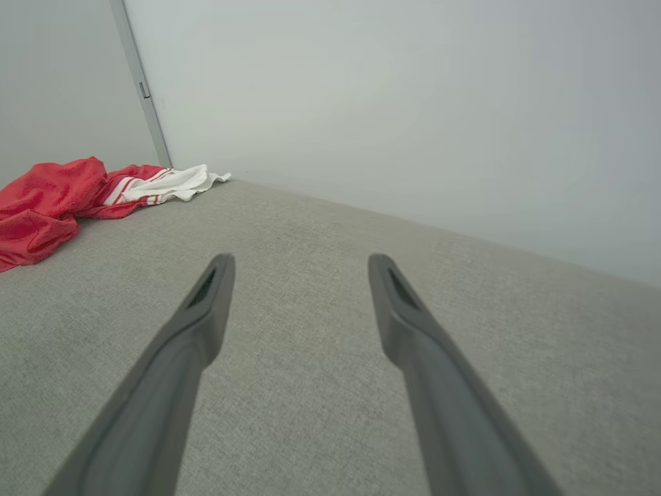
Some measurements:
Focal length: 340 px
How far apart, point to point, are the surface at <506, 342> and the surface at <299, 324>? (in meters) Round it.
0.16 meters
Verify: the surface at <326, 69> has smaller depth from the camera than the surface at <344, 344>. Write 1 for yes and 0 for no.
0
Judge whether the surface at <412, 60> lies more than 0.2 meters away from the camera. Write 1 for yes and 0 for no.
1
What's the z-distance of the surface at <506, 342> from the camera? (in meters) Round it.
0.27 meters
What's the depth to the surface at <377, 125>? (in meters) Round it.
0.55 meters
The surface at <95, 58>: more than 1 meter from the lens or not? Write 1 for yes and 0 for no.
0
